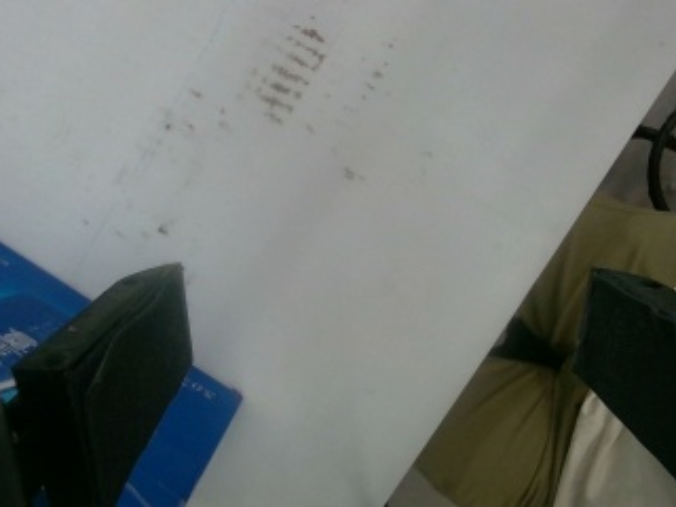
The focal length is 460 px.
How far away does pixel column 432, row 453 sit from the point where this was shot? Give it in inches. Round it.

20 inches

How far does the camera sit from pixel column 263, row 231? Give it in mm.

343 millimetres

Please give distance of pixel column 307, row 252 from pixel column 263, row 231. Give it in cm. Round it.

4 centimetres

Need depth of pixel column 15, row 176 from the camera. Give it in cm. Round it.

34 centimetres

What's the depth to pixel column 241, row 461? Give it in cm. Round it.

35 centimetres

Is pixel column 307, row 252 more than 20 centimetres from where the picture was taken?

yes

